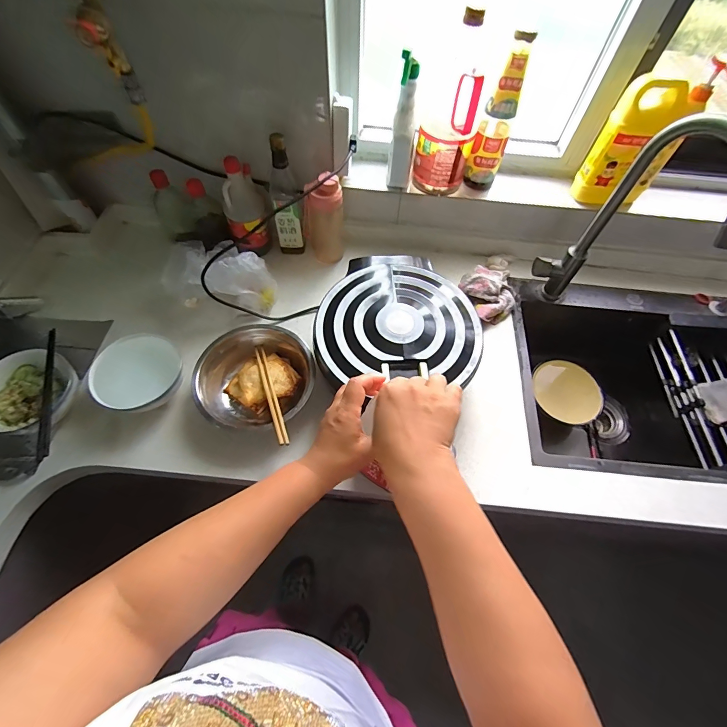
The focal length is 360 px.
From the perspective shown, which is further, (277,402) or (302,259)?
(302,259)

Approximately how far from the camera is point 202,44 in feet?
2.24

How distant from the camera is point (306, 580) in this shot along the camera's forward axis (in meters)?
1.20

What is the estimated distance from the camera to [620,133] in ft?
2.25

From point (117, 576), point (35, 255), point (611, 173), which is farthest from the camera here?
point (35, 255)

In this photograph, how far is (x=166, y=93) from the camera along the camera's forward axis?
0.69 metres

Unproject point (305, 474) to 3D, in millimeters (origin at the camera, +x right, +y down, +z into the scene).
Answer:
(-61, 116, 380)

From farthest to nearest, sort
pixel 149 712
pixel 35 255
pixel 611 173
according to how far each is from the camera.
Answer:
pixel 35 255, pixel 611 173, pixel 149 712

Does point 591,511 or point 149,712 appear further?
point 591,511

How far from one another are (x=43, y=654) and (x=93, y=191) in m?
0.97

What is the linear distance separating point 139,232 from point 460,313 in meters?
0.96

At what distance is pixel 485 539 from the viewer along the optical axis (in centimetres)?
29.0

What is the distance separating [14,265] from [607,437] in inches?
59.79

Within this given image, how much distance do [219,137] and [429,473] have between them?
0.87 m

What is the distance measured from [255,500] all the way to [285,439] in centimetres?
23.0

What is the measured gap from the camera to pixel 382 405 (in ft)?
1.12

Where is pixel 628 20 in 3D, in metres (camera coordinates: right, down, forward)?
(0.459, -0.594, 0.630)

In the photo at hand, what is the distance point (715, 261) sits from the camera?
0.88 metres

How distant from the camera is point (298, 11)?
73.7 cm

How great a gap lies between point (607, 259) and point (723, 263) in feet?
0.79

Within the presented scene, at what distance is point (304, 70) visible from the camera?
817 millimetres

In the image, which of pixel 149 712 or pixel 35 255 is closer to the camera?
pixel 149 712

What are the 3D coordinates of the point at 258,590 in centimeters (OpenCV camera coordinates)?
(-39.2, 84.6, 135.8)
